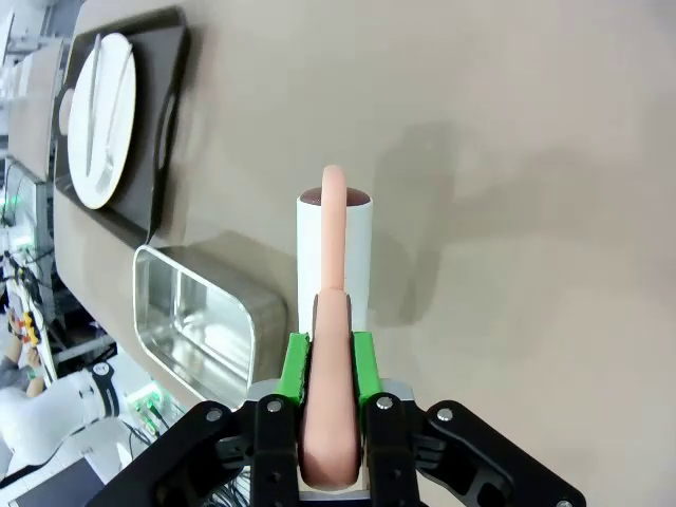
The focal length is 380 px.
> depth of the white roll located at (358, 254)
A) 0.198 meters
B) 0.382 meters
A) 0.198 meters
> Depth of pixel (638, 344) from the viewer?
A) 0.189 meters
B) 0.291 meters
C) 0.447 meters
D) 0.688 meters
A) 0.189 meters
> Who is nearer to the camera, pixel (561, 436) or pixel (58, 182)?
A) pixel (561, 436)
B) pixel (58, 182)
A) pixel (561, 436)
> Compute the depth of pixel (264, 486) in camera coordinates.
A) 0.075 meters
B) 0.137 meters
A) 0.075 meters
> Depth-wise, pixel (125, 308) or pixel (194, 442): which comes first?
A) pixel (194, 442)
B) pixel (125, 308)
A) pixel (194, 442)
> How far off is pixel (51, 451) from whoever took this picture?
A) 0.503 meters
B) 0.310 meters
A) 0.503 meters
